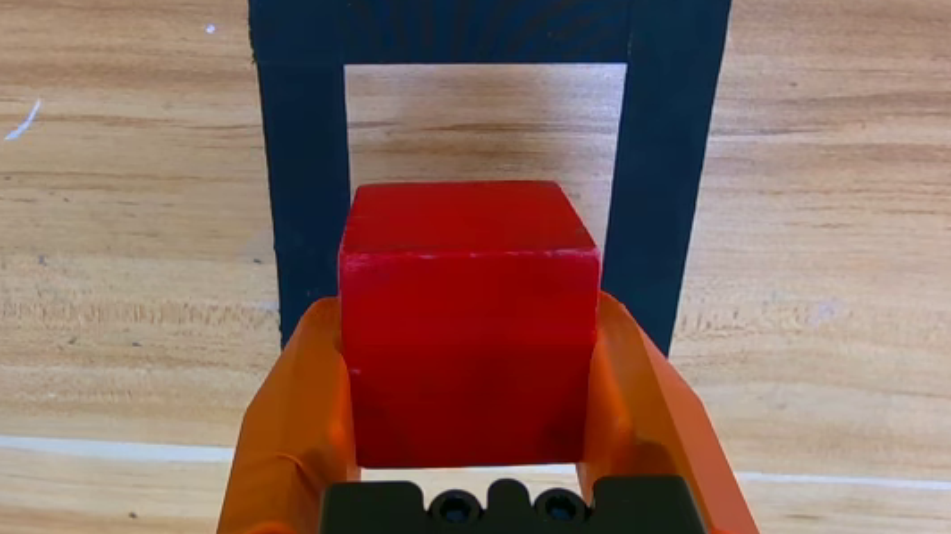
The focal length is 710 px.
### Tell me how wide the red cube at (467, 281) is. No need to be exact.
The red cube at (467, 281) measures 4 centimetres across.

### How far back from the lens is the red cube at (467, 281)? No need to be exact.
From where the picture was taken, the red cube at (467, 281) is about 11 centimetres away.

